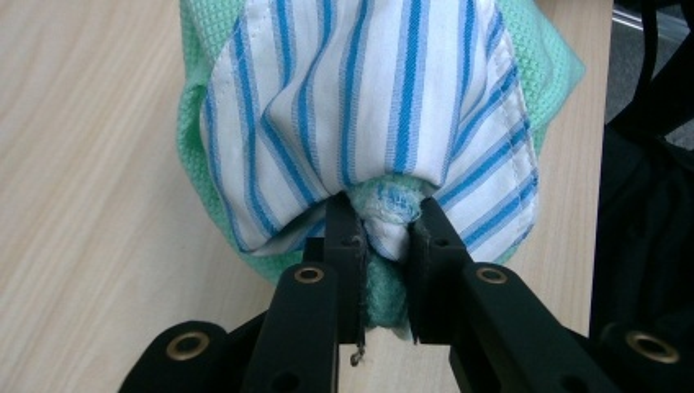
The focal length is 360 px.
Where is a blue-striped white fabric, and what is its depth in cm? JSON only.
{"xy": [365, 87], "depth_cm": 7.9}
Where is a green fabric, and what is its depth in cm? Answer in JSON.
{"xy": [550, 66], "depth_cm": 10.2}
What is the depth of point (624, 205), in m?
0.327
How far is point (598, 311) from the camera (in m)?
0.274
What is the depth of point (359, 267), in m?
0.077
